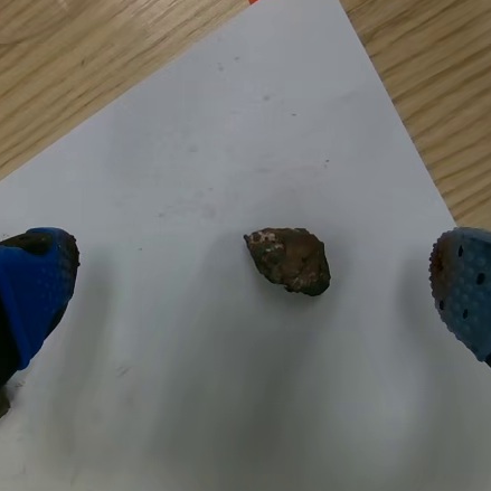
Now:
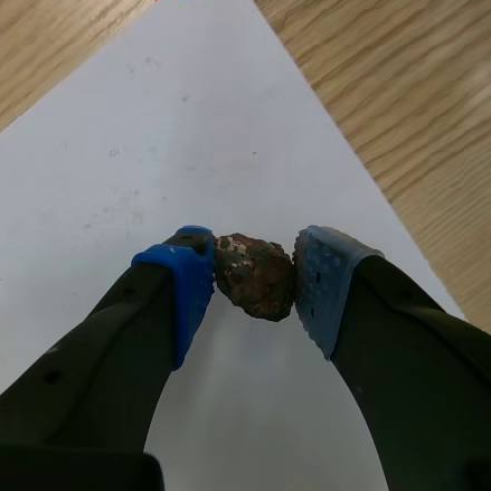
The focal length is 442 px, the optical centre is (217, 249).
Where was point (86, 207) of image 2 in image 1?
[161, 197]
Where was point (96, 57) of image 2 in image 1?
[188, 54]
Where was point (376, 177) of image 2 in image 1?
[444, 194]
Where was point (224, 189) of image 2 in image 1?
[295, 192]
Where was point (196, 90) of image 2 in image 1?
[279, 94]
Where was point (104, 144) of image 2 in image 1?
[185, 139]
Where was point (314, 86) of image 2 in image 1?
[395, 100]
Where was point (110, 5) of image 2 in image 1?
[206, 5]
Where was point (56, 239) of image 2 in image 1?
[128, 225]
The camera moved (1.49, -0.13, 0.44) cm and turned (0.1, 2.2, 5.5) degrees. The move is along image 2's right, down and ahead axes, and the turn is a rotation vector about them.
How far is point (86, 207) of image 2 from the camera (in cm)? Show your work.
Match in image 1: (161, 197)
Lens distortion: small
Corrected for the turn = (161, 197) rotated by (-0.1, -2.2, -5.5) degrees = (139, 204)
Parallax in x = 139 − 86 = 53 px
Pixels from centre = 139 − 217 = -78 px
Depth = (focal length × move right − pixels from centre × move ahead) ÷ parallax = (442 × 1.49 − (-78) × 0.44) ÷ 53 = (658.58 − (-34.32)) ÷ 53 = 692.9 ÷ 53 = 13.1 cm
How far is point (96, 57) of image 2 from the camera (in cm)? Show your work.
Match in image 1: (188, 54)
Lens distortion: small
Corrected for the turn = (188, 54) rotated by (-0.1, -2.2, -5.5) degrees = (152, 59)
Parallax in x = 152 − 96 = 56 px
Pixels from centre = 152 − 217 = -65 px
Depth = (focal length × move right − pixels from centre × move ahead) ÷ parallax = (442 × 1.49 − (-65) × 0.44) ÷ 56 = (658.58 − (-28.6)) ÷ 56 = 687.18 ÷ 56 = 12.3 cm
